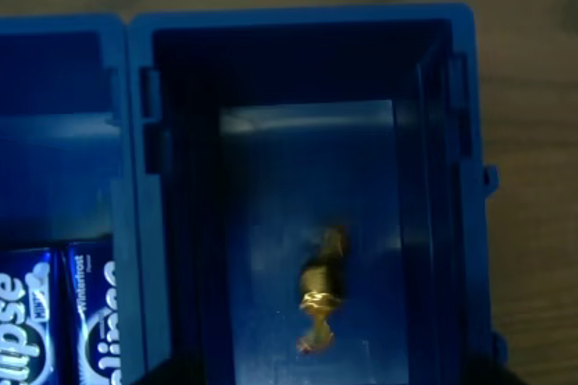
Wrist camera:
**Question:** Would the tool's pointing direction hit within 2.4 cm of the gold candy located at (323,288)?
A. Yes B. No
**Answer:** B.

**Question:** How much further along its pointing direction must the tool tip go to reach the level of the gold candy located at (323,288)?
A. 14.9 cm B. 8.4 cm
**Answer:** B.

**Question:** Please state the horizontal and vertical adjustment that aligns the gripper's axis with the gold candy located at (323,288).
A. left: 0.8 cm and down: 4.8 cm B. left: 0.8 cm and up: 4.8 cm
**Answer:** A.

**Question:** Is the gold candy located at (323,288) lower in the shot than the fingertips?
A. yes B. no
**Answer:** B.

